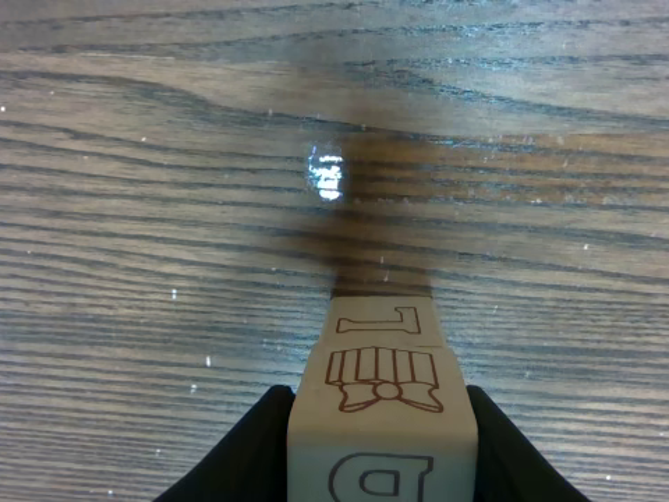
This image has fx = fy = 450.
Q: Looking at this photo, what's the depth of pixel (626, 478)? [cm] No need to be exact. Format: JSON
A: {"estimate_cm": 13}
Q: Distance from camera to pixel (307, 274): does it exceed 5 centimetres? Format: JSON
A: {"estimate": true}
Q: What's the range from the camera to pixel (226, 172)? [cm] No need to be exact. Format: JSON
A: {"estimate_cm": 12}
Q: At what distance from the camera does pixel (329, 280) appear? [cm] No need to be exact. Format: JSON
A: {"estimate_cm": 13}
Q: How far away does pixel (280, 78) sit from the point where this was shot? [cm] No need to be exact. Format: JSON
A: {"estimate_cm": 12}
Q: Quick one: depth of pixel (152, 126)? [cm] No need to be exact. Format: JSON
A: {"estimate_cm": 12}
